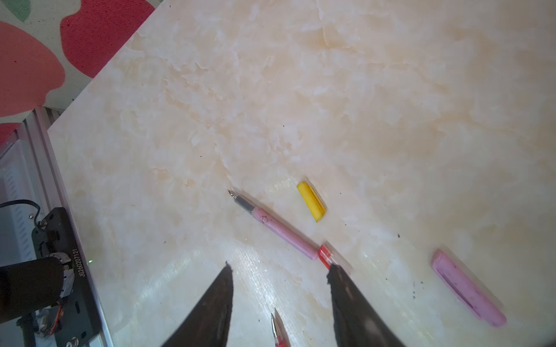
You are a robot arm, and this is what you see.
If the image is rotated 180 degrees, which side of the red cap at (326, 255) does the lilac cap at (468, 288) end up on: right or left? left
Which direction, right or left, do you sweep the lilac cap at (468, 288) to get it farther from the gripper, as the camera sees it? right
